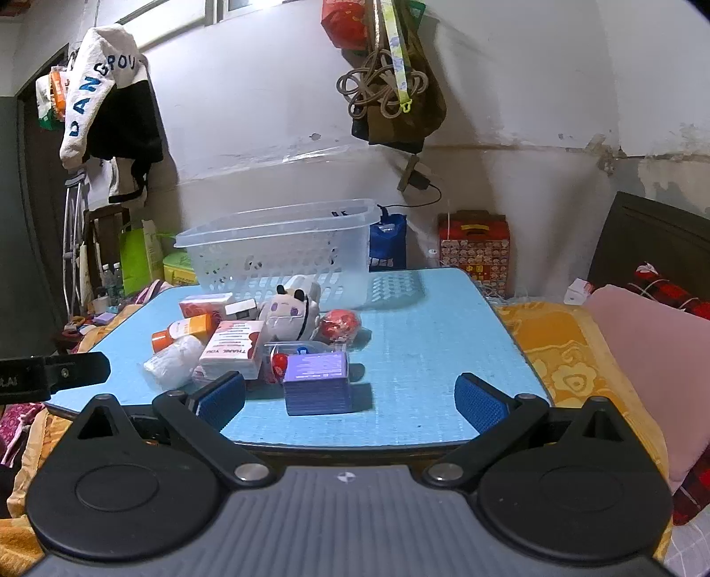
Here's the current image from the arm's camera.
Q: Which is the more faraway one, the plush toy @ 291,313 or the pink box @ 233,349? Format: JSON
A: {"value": "plush toy"}
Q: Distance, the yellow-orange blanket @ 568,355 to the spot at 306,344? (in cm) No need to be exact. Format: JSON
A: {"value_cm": 61}
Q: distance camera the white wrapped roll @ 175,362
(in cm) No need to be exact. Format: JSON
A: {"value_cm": 29}
